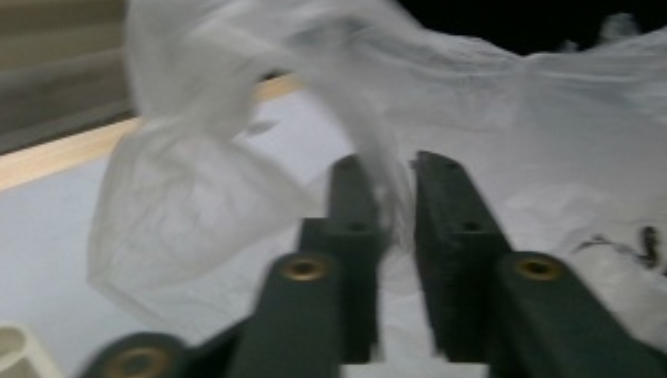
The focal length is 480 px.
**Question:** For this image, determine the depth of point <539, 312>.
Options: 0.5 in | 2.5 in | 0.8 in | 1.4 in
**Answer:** 2.5 in

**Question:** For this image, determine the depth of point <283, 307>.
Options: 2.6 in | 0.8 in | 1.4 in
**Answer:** 2.6 in

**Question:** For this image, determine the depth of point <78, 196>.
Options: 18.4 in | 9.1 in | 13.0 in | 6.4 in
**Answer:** 13.0 in

